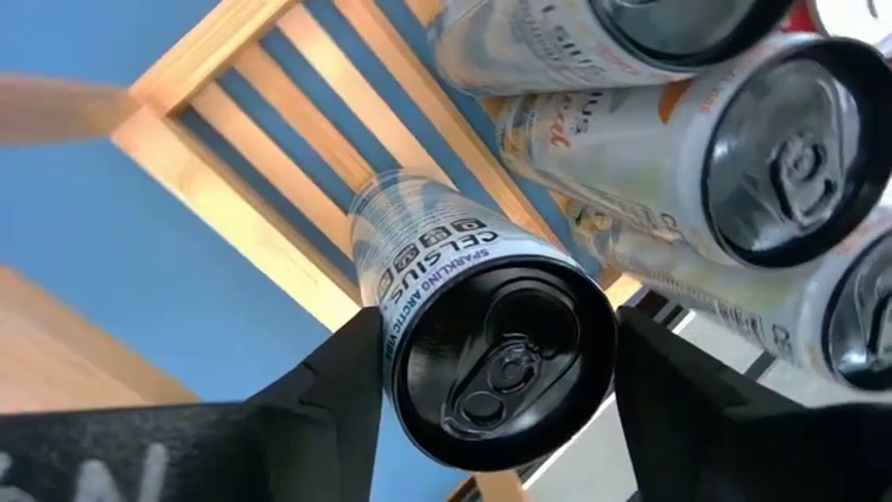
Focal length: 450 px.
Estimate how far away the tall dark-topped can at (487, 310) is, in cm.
9.4
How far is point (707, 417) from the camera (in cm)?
6.3
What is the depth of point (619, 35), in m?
0.09
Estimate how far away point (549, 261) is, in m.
0.09
